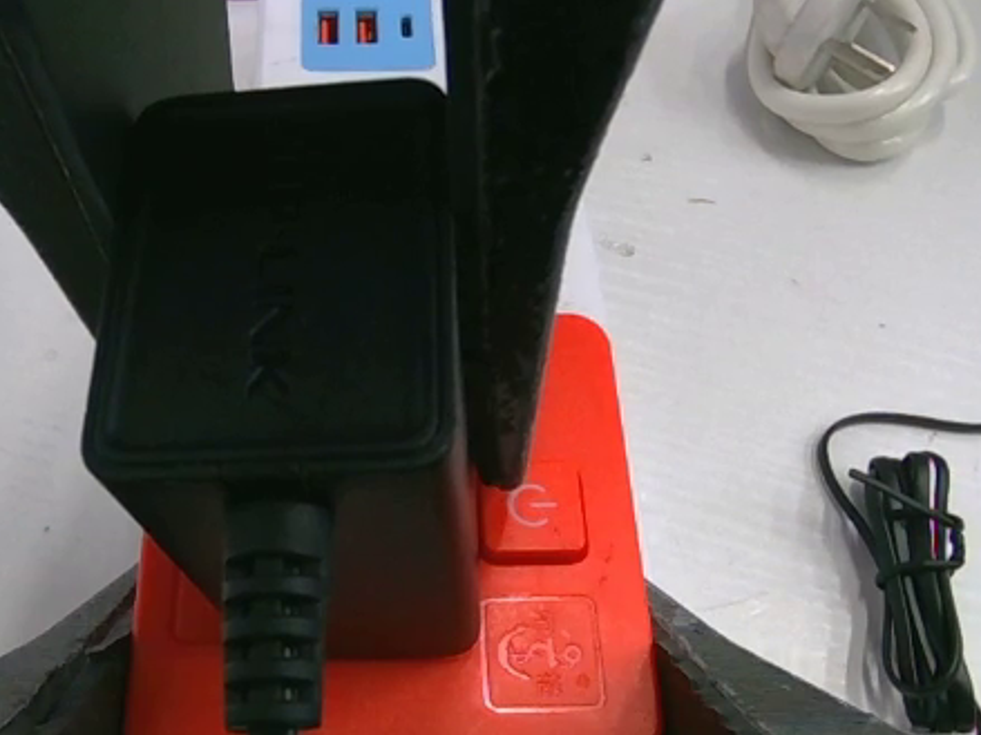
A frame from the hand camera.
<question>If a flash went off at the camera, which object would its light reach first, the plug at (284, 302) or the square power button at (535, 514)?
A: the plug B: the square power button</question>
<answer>A</answer>
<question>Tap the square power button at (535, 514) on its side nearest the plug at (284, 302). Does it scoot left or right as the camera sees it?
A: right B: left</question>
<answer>A</answer>
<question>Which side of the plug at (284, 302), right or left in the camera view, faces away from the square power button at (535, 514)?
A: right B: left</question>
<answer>B</answer>
